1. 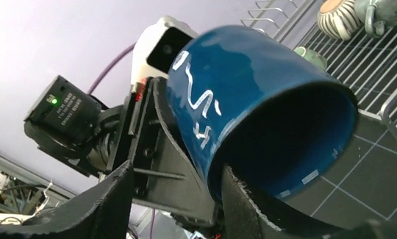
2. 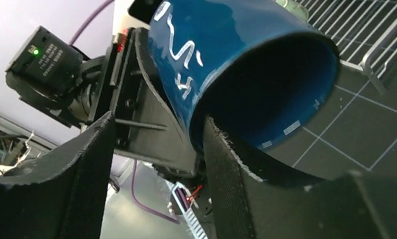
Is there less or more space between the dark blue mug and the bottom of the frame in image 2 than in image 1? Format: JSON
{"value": "more"}
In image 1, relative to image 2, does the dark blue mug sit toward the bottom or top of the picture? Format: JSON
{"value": "bottom"}
